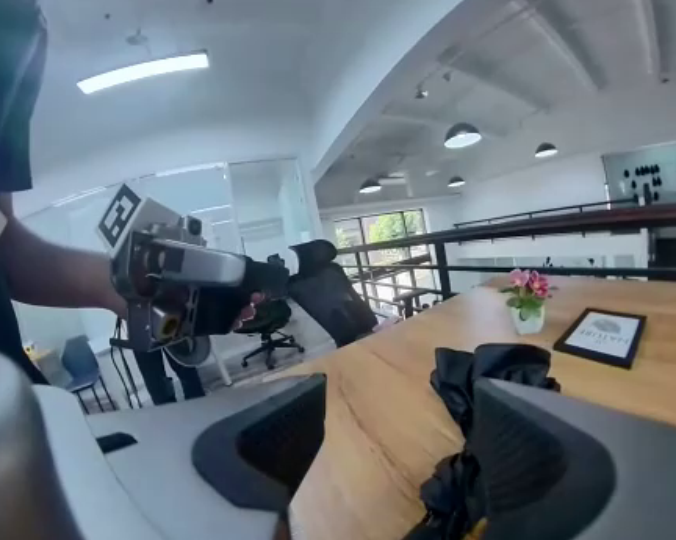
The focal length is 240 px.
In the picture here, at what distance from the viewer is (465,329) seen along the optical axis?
0.534m

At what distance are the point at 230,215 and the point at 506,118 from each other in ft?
19.471

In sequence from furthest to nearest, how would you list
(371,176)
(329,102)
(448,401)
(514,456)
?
(371,176) > (329,102) > (448,401) > (514,456)

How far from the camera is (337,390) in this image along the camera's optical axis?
45.6 cm

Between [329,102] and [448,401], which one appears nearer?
[448,401]

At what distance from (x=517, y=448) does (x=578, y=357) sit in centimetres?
43.6

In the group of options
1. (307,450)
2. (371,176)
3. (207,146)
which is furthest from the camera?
(371,176)

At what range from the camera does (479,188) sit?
5.472 metres

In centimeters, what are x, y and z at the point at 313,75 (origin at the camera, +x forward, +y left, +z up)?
(259.2, 43.5, 247.6)

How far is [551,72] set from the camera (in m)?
2.329

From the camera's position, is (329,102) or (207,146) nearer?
(329,102)

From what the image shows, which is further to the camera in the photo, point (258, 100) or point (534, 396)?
point (258, 100)

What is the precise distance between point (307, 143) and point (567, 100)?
575.9 centimetres

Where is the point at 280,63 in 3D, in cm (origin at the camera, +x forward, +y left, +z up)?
(247.5, 86.2, 257.3)

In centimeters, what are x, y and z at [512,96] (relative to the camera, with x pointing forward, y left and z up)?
(321.1, -328.7, 356.6)

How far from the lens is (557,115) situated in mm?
3263

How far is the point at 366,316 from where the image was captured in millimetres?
1466

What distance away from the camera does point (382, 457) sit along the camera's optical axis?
26.6 centimetres

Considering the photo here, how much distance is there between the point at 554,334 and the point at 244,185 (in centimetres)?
350.5

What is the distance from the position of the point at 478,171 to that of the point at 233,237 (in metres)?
5.937

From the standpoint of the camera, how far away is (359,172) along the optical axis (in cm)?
546.6

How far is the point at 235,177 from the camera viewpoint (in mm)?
3036

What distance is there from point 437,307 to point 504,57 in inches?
173.16
